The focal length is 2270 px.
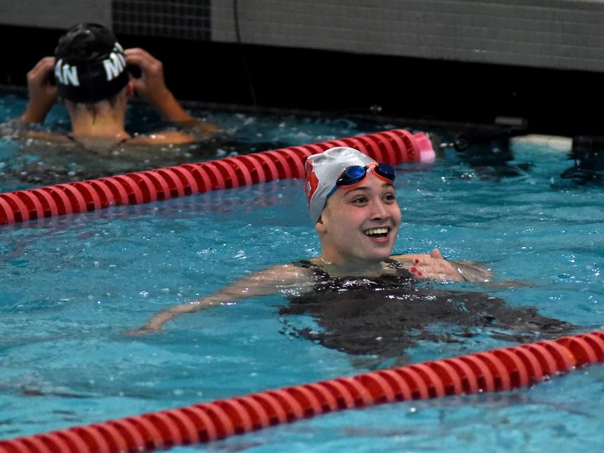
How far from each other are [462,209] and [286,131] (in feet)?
12.2

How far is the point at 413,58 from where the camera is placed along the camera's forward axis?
16.2 metres

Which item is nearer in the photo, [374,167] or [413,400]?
[413,400]

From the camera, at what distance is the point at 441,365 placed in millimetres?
7810

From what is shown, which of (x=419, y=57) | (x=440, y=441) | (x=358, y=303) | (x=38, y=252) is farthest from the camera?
(x=419, y=57)

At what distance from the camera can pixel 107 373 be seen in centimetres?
807

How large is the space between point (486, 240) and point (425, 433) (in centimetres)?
438

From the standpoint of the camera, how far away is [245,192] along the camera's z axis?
43.6 ft

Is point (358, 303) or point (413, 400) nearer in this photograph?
point (413, 400)

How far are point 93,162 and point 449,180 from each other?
2.18m

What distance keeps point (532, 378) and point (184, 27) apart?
10.1 metres

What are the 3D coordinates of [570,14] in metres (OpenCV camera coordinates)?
(1.76, -1.39, 14.91)

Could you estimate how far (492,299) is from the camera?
914 cm

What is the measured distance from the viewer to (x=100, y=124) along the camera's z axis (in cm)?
1439

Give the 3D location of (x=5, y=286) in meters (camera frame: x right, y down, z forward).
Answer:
(-1.30, 0.26, 9.95)

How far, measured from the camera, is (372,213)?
899 cm

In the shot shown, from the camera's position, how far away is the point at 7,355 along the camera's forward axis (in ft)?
27.5

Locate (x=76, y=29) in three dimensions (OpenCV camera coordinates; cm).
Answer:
(-142, -124, 1432)

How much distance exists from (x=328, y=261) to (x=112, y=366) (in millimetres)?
1591

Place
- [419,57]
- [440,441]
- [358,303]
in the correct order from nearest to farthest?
[440,441]
[358,303]
[419,57]

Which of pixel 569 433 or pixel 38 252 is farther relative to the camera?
pixel 38 252

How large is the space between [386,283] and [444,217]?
294 cm

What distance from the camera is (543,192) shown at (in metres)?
13.1
